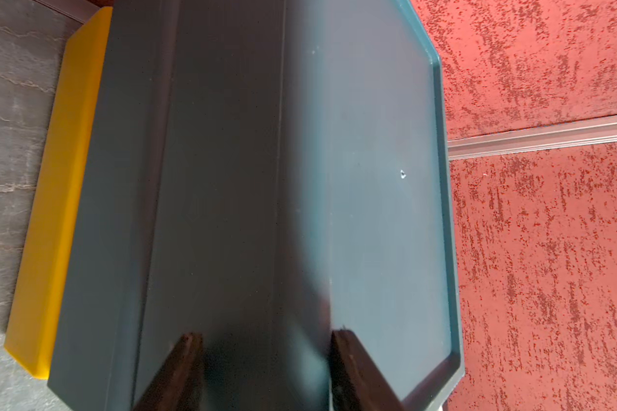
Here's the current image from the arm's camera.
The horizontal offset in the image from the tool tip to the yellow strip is 12.8 cm left.
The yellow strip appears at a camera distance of 17.6 cm.
